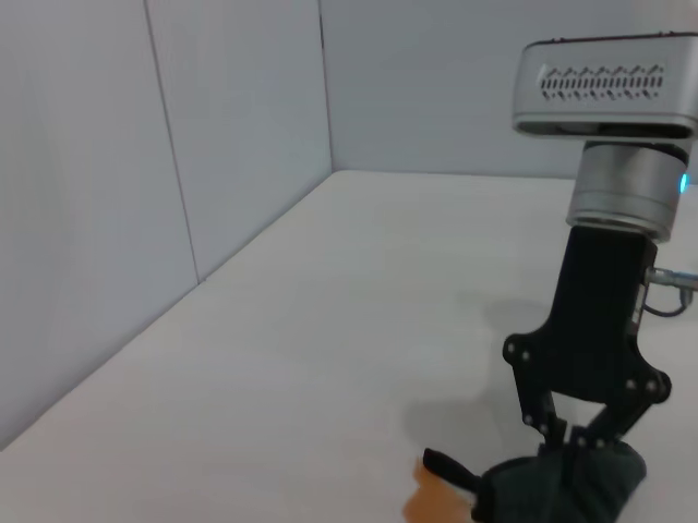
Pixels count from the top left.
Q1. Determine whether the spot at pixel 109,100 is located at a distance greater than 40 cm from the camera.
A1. Yes.

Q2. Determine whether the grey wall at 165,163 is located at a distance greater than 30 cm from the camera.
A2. Yes.

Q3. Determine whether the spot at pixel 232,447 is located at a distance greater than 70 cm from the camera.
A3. No.

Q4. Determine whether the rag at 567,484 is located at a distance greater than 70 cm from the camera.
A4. No.

